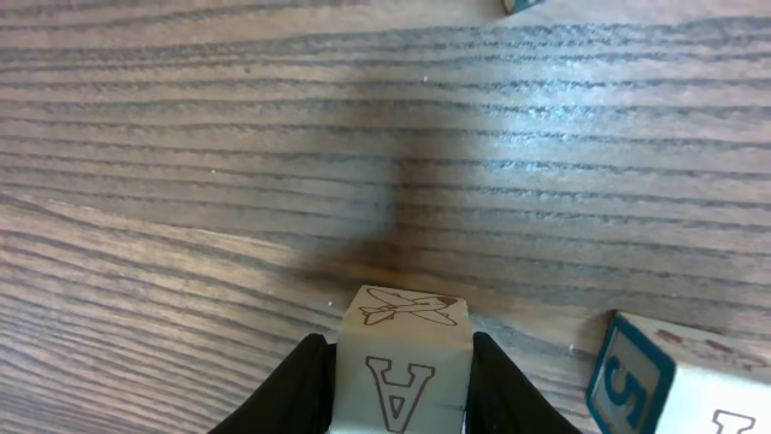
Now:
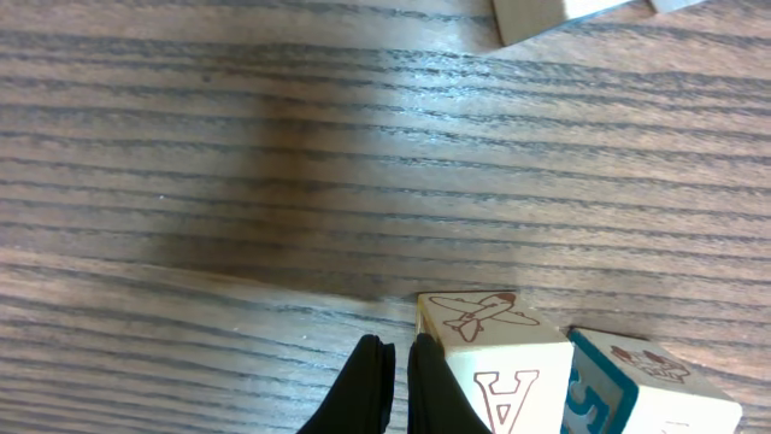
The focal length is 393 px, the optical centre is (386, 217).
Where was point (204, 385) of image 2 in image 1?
[243, 343]
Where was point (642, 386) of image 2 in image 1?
[681, 363]
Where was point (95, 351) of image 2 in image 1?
[162, 304]
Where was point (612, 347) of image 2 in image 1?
[659, 330]
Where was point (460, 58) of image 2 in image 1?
[466, 30]
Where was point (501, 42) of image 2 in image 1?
[506, 11]
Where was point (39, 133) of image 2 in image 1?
[132, 123]
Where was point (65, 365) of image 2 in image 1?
[141, 315]
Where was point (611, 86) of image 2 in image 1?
[634, 41]
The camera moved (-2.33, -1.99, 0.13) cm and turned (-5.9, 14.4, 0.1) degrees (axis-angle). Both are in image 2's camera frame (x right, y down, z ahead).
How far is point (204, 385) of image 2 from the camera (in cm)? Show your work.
Match in image 1: (243, 343)
Lens distortion: small
Without the rotation = (243, 343) rotated by (5.9, -14.4, -0.1) degrees = (124, 314)
Disparity in x = 124 - 204 = -80 px
Pixels from centre = 124 - 386 = -262 px
Depth = (focal length · move right - pixels from centre · move ahead) / disparity = (393 · (-2.33) - (-262) · 0.13) / (-80) = (-915.69 - (-34.06)) / (-80) = -881.63 / (-80) = 11.0 cm
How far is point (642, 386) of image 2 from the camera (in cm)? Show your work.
Match in image 1: (681, 363)
Lens distortion: small
Without the rotation = (681, 363) rotated by (5.9, -14.4, -0.1) degrees = (543, 302)
Disparity in x = 543 - 642 = -99 px
Pixels from centre = 543 - 386 = 157 px
Depth = (focal length · move right - pixels from centre · move ahead) / disparity = (393 · (-2.33) - 157 · 0.13) / (-99) = (-915.69 - 20.41) / (-99) = -936.1 / (-99) = 9.5 cm
